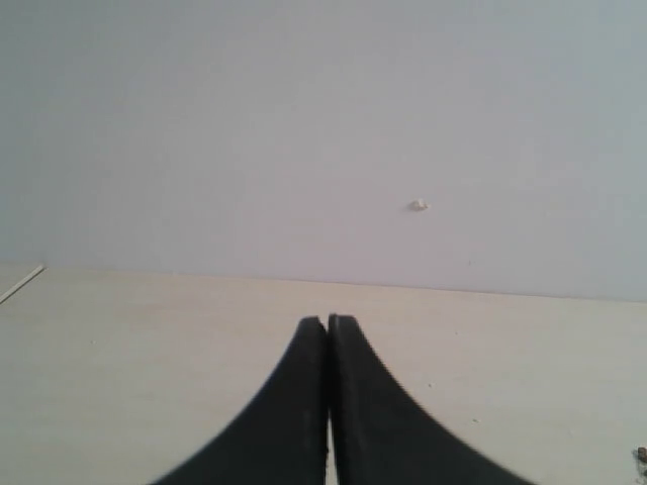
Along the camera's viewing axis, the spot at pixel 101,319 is 0.585 meters out.
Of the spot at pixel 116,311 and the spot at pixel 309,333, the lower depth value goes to the spot at pixel 309,333.
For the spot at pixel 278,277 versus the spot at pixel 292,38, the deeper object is the spot at pixel 278,277.
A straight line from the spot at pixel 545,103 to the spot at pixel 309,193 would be 0.306 meters long.
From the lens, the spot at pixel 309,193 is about 0.651 meters away.
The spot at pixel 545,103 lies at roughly 0.601 meters from the camera.
